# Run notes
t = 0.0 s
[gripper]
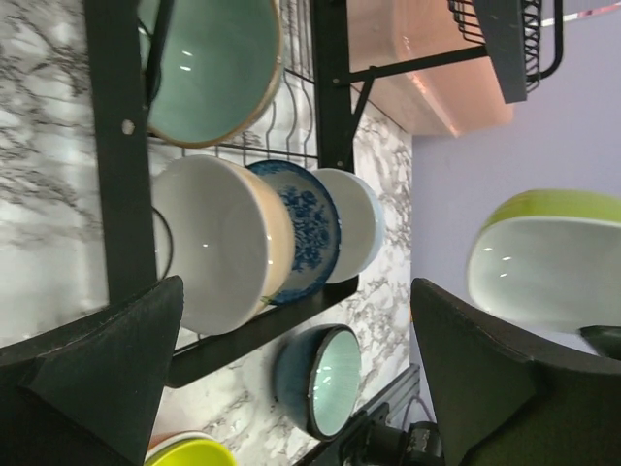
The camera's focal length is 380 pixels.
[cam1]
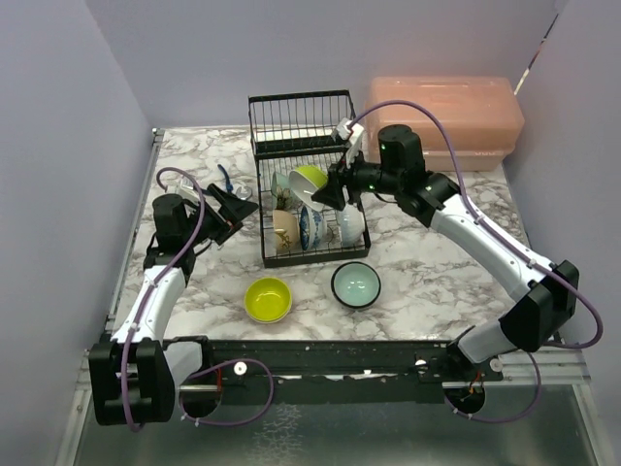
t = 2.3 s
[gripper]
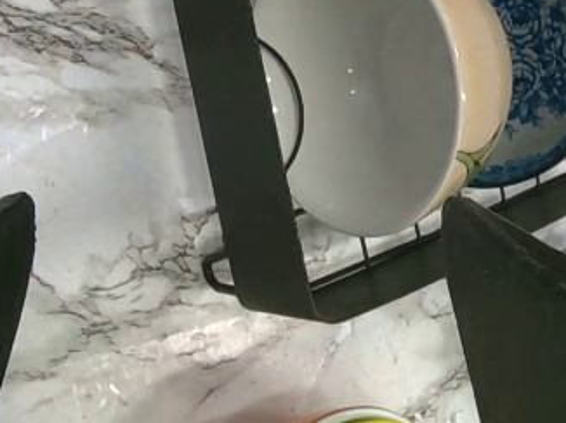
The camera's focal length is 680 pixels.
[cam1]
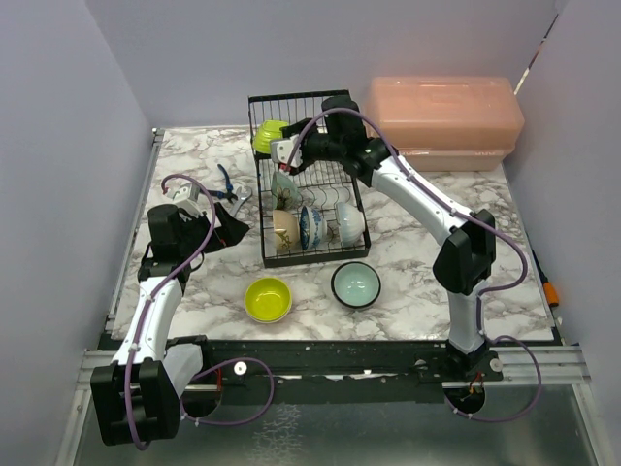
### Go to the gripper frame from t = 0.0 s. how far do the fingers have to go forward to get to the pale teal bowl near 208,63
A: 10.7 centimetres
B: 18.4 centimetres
B

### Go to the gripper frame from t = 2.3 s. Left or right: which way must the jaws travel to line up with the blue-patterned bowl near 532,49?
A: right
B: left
A

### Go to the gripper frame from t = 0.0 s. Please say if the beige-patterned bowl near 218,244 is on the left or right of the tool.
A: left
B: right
A

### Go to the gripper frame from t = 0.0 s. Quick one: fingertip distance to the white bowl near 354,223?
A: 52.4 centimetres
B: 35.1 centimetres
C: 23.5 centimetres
C

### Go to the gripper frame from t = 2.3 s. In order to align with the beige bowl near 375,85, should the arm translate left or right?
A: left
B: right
B

